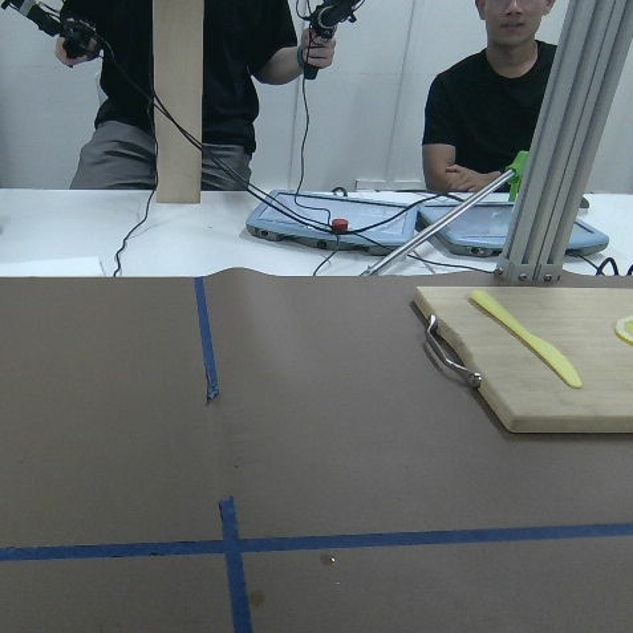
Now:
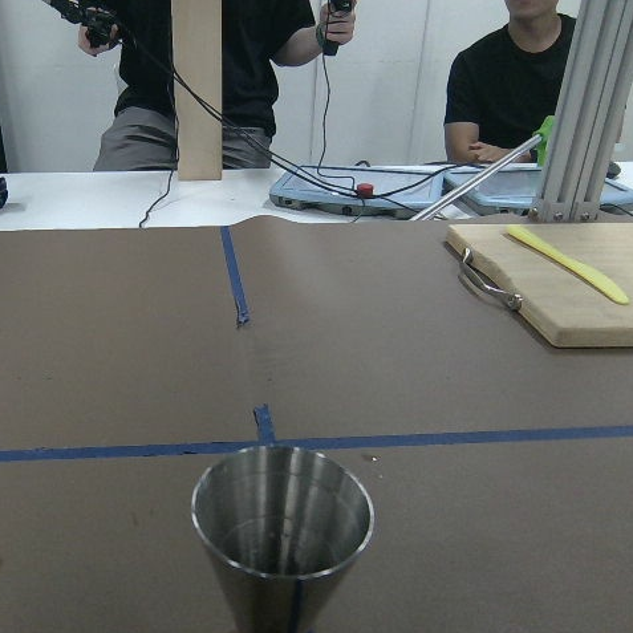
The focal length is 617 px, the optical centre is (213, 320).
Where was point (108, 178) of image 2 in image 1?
[86, 197]
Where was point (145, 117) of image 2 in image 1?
[124, 132]
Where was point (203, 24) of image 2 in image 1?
[185, 51]
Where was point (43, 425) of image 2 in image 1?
[13, 518]
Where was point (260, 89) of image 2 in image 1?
[241, 106]
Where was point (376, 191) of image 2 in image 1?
[350, 227]
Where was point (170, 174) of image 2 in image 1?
[149, 195]
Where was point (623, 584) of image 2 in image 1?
out of view
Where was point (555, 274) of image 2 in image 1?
[514, 350]
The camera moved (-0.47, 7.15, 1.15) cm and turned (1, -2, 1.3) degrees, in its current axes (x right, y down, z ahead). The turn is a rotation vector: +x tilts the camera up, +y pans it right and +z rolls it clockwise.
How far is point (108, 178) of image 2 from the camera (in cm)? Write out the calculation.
Same point in image 1: (86, 197)
Lens distortion: small
Without the rotation = (86, 197) rotated by (-1, 2, -1.3) degrees = (106, 212)
Parallax in y = 212 − 178 = 34 px
Pixels from centre = 212 − 320 = -108 px
Depth = (focal length × move down − pixels from centre × move ahead) / parallax = (617 × 7.15 − (-108) × 1.15) / 34 = (4411.55 − (-124.2)) / 34 = 4535.75 / 34 = 133.4 cm
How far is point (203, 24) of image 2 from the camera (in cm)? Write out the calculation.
Same point in image 1: (185, 51)
Lens distortion: small
Without the rotation = (185, 51) rotated by (-1, 2, -1.3) degrees = (201, 64)
Parallax in y = 64 − 24 = 40 px
Pixels from centre = 64 − 320 = -256 px
Depth = (focal length × move down − pixels from centre × move ahead) / parallax = (617 × 7.15 − (-256) × 1.15) / 40 = (4411.55 − (-294.4)) / 40 = 4705.95 / 40 = 117.6 cm
